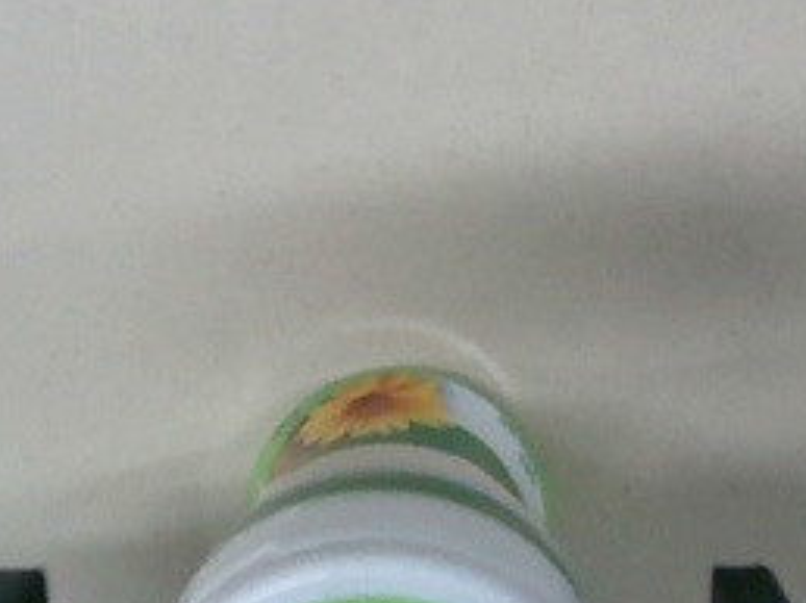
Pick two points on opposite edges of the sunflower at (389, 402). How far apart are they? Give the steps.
True span: about 2.1 cm
Opposite edges: (307, 416), (440, 395)
Apparent span = sqrt((440 - 307)^2 + (416 - 395)^2) = 135 px
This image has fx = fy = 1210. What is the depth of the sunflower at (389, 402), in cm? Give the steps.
Distance = focal length * true span / apparent span = 1210 * 2.1 / 135 = 18.8 cm
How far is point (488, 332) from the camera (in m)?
0.207
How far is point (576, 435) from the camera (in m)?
0.209
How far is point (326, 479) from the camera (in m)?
0.142
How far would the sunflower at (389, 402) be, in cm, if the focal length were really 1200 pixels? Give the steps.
Distance = focal length * true span / apparent span = 1200 * 2.1 / 135 = 18.7 cm
